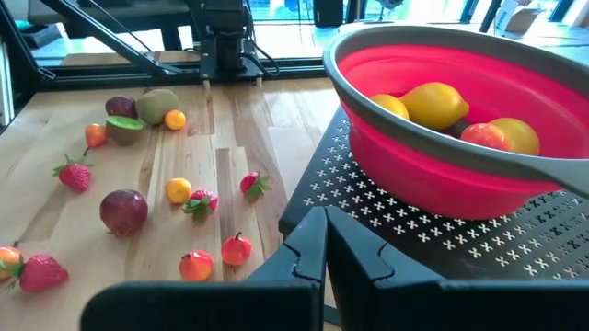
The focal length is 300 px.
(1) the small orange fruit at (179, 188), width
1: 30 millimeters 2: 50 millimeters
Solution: 1
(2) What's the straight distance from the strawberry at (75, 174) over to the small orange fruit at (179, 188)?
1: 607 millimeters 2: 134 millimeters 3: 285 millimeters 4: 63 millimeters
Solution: 2
